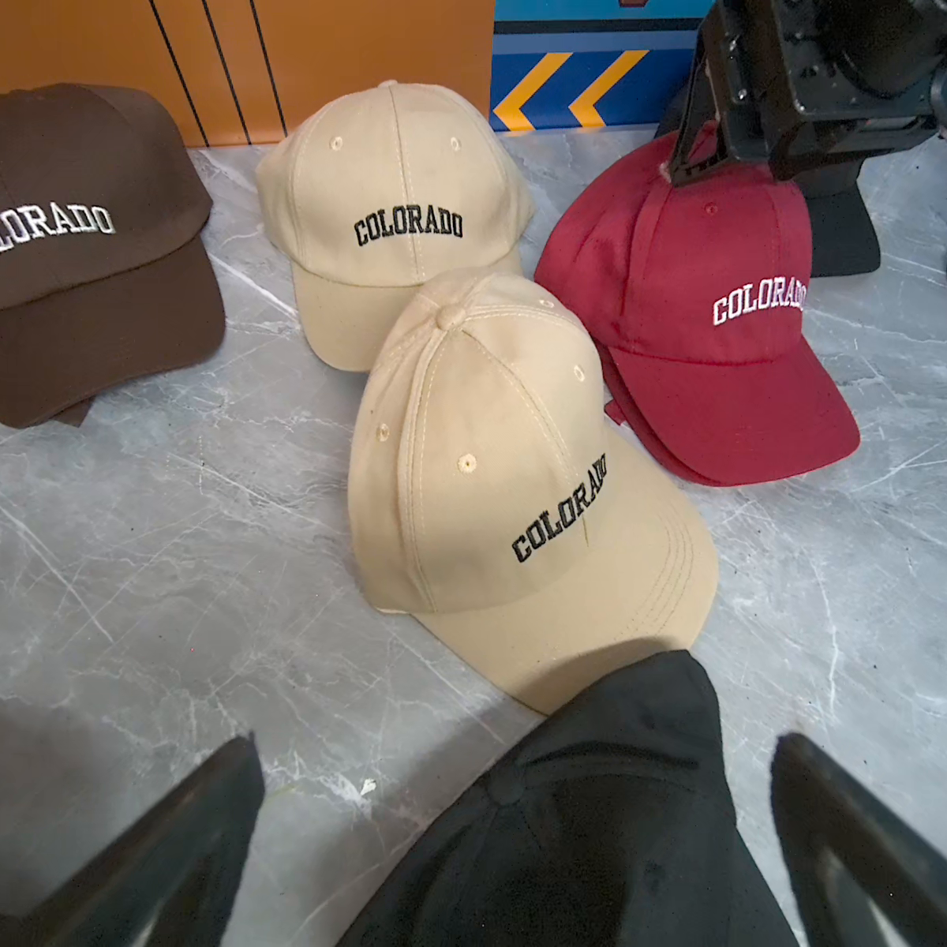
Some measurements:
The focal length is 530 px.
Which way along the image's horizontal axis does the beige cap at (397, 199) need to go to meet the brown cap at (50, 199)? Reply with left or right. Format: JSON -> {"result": "left"}
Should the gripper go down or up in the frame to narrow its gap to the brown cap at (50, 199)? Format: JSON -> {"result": "up"}
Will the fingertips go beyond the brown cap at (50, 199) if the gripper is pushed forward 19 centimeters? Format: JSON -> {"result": false}
